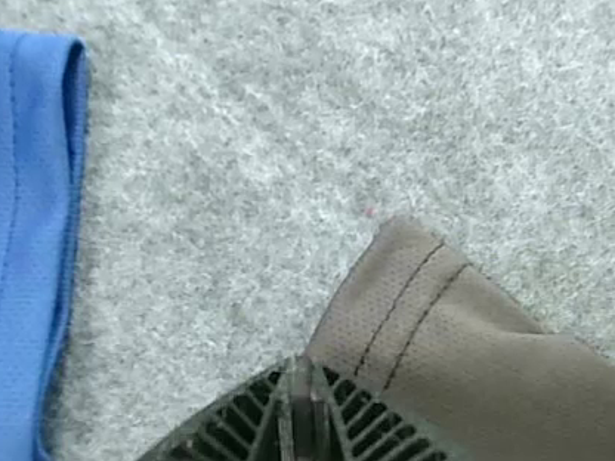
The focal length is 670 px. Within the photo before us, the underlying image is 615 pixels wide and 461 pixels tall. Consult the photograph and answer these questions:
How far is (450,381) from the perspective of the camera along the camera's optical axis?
13.3 cm

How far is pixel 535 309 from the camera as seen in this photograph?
14.5 cm

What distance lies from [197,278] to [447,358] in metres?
0.055

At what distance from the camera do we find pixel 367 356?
13.3 cm

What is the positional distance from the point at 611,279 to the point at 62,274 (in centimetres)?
11.6

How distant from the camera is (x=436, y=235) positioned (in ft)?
0.478

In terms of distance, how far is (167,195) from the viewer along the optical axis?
14.6cm

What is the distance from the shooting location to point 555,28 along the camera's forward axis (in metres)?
0.150

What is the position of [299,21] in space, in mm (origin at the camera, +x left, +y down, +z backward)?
(2, -45, -149)

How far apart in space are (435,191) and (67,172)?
0.250 feet

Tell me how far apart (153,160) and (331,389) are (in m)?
0.063

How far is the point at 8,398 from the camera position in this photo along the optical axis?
0.426 feet

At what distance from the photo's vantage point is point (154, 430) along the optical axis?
0.142 m

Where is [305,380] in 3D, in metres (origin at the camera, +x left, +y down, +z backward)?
(0.000, 0.028, -0.125)

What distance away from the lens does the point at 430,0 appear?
15.0cm

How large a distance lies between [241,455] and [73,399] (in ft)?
0.177

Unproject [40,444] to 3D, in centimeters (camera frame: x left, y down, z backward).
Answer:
(5.2, 4.2, -13.3)

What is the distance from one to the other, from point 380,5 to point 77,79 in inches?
2.58
